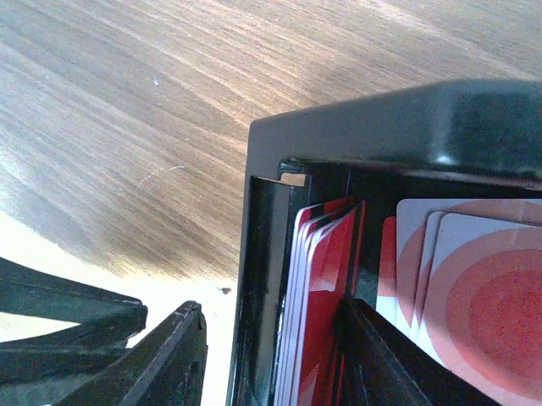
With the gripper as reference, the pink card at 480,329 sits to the right.
